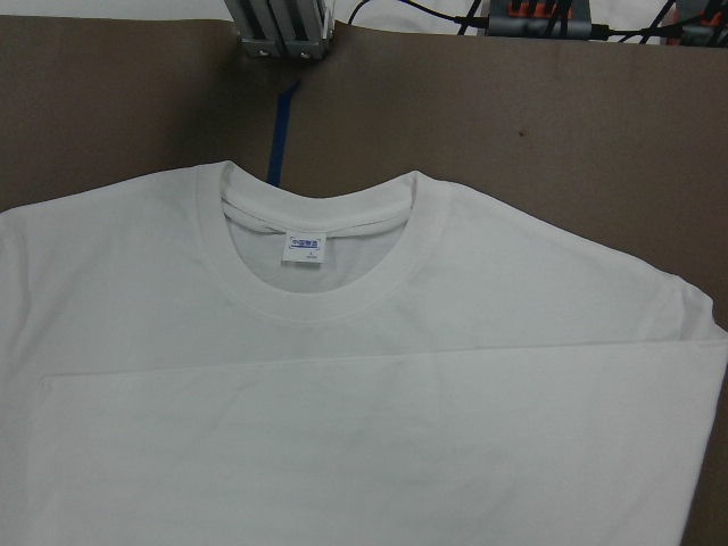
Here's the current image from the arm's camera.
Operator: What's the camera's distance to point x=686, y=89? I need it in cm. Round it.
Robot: Its depth is about 40 cm.
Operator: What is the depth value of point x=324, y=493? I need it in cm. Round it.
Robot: That's 37 cm.
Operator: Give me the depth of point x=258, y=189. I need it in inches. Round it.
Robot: I'd estimate 16 in.
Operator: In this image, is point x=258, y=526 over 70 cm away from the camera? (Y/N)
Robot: N.
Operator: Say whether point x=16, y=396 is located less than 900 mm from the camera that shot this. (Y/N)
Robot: Y.
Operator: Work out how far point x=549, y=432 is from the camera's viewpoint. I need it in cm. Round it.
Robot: 36 cm or so.
